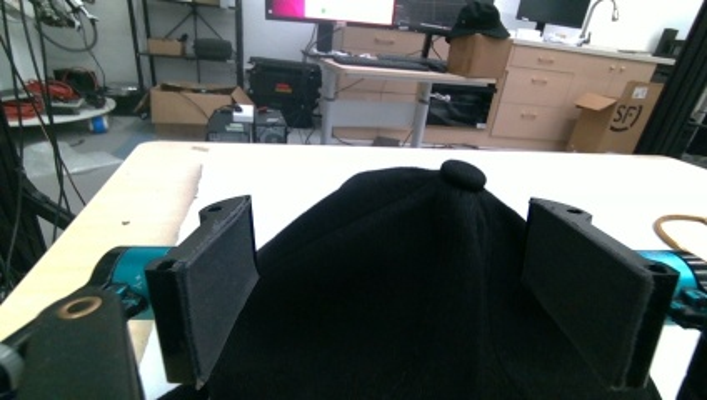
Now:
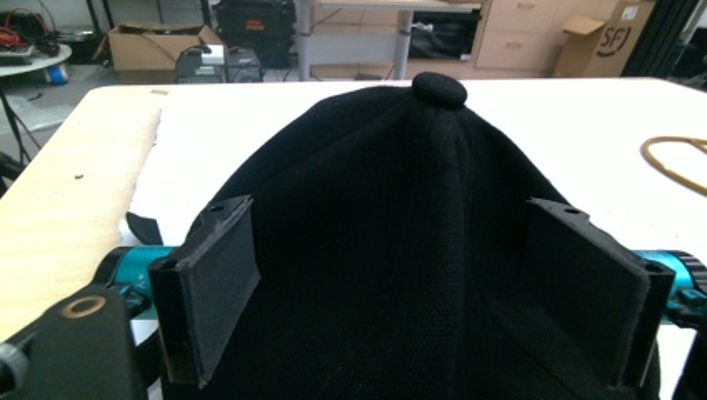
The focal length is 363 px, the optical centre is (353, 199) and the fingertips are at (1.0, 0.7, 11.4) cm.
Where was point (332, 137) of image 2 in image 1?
[371, 208]
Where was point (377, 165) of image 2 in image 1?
[406, 234]
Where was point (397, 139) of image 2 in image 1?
[424, 212]
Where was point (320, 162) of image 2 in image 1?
[357, 227]
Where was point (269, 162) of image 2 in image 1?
[314, 225]
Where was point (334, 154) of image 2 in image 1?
[368, 221]
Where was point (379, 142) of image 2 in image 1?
[408, 214]
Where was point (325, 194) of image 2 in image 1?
[359, 256]
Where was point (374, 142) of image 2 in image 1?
[403, 213]
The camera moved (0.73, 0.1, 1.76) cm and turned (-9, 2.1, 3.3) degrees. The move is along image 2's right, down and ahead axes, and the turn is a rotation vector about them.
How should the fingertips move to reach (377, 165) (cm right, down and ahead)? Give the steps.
Same point in image 1: (406, 234)
Lens distortion: small
With the camera's turn undone = (406, 234) rotated by (9, -2.1, -3.3) degrees = (393, 174)
Parallax in x = 393 − 377 = 16 px
Pixels from centre = 393 − 353 = 40 px
Depth = (focal length × move right − pixels from centre × move ahead) ÷ parallax = (363 × 0.73 − 40 × 1.76) ÷ 16 = (264.99 − 70.4) ÷ 16 = 194.59 ÷ 16 = 12.2 cm
Right of the camera = (x − centre x) × depth ÷ focal length = (377 − 353) × 12.2 ÷ 363 = 0.8 cm
Down from the camera = (y − centre y) × depth ÷ focal length = (165 − 199) × 12.2 ÷ 363 = -1.1 cm
Offset = (right, down, depth) − fingertips = (0.8, -1.1, 12.2) − (1.0, 0.7, 11.4) = (-0.2, -1.8, 0.8) cm
Is that point where the fingertips would close? maybe
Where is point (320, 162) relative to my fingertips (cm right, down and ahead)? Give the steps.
Same point in image 1: (357, 227)
Lens distortion: small
With the camera's turn undone = (357, 227) rotated by (9, -2.1, -3.3) degrees = (344, 170)
Parallax in x = 344 − 320 = 24 px
Pixels from centre = 344 − 353 = -9 px
Depth = (focal length × move right − pixels from centre × move ahead) ÷ parallax = (363 × 0.73 − (-9) × 1.76) ÷ 24 = (264.99 − (-15.84)) ÷ 24 = 280.83 ÷ 24 = 11.7 cm
Right of the camera = (x − centre x) × depth ÷ focal length = (320 − 353) × 11.7 ÷ 363 = -1.1 cm
Down from the camera = (y − centre y) × depth ÷ focal length = (162 − 199) × 11.7 ÷ 363 = -1.2 cm
Offset = (right, down, depth) − fingertips = (-1.1, -1.2, 11.7) − (1.0, 0.7, 11.4) = (-2.1, -1.9, 0.3) cm
Is that point where the fingertips would close? maybe
